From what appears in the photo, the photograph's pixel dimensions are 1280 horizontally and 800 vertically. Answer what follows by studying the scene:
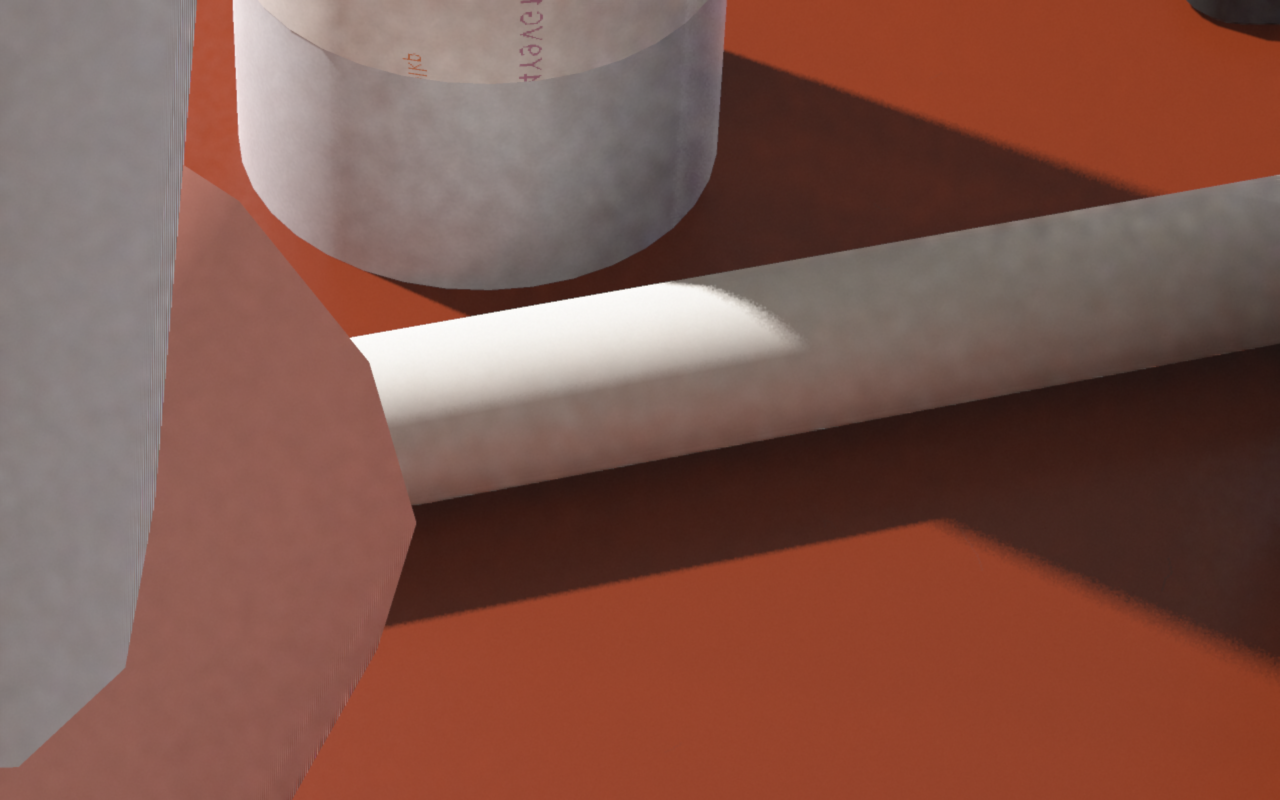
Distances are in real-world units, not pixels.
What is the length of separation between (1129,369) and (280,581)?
0.259 meters

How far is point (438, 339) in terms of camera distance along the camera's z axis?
21.12 inches

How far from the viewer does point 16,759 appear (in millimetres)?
297

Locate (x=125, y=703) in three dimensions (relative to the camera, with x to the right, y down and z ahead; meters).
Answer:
(-0.041, 0.024, 0.308)

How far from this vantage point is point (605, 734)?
0.518 meters

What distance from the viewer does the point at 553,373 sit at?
1.756 feet

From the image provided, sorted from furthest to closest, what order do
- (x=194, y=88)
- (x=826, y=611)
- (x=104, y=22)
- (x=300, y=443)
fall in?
(x=194, y=88), (x=826, y=611), (x=300, y=443), (x=104, y=22)

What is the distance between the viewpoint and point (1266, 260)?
1.840 ft

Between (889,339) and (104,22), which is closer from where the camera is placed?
(104,22)

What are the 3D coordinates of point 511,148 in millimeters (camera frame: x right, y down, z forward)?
(-19, -37, 564)

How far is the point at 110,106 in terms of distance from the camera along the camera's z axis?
258mm

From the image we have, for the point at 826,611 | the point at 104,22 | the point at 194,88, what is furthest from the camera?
the point at 194,88

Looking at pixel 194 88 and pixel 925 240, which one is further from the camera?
pixel 194 88

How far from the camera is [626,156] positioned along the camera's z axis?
22.62 inches

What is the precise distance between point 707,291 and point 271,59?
78 millimetres

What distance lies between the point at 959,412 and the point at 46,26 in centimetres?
33.5

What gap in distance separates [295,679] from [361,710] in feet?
0.614

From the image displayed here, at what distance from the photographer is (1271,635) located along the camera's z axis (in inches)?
21.11

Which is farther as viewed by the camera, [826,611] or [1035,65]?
[1035,65]

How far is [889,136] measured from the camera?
24.14 inches

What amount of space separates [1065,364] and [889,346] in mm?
28

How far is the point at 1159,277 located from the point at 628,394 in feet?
0.266

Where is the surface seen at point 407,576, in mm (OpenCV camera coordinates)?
(-33, 25, 538)
